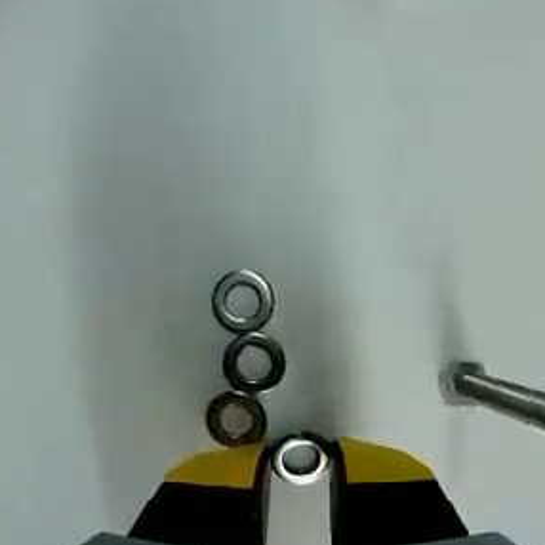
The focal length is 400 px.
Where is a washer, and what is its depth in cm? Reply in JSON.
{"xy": [248, 279], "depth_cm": 12.9}
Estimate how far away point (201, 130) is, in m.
0.134
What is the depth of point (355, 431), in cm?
12.5
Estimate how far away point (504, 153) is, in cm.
13.8
